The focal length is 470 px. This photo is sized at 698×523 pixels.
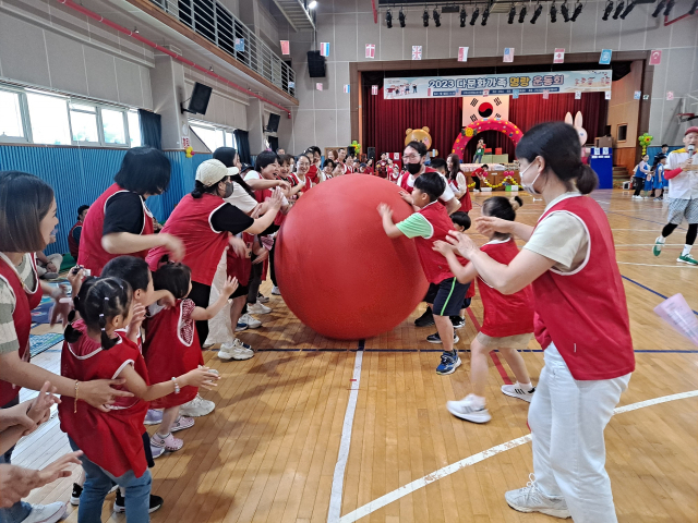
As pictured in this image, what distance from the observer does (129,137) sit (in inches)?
403

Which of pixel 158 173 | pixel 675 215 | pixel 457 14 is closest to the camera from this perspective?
pixel 158 173

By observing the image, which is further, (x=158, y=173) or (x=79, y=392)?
(x=158, y=173)

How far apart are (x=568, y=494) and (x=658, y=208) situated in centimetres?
1439

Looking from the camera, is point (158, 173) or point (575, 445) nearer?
point (575, 445)

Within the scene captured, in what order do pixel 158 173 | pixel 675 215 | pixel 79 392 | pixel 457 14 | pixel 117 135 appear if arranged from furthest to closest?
pixel 457 14, pixel 117 135, pixel 675 215, pixel 158 173, pixel 79 392

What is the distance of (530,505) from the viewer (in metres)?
2.18

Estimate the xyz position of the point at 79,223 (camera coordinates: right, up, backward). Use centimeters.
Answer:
(-407, 57, -704)

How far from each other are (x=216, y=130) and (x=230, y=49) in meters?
2.43

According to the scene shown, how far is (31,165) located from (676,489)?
8.57 metres

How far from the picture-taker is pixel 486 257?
189 centimetres

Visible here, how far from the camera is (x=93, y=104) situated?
29.3 feet

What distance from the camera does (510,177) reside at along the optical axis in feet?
65.4

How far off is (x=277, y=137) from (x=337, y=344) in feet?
55.0

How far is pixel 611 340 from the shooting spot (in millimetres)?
1683

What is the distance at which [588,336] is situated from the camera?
169 cm

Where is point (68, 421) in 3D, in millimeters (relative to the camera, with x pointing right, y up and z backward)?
(-1077, -613, -1788)

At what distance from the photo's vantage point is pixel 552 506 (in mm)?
2160

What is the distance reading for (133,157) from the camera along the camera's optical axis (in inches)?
101

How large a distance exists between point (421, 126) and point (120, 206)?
21.3 metres

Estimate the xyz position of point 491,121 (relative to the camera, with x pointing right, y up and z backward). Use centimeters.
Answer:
(630, 620, -2064)

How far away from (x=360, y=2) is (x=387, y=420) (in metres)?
19.3

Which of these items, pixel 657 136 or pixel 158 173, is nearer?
pixel 158 173
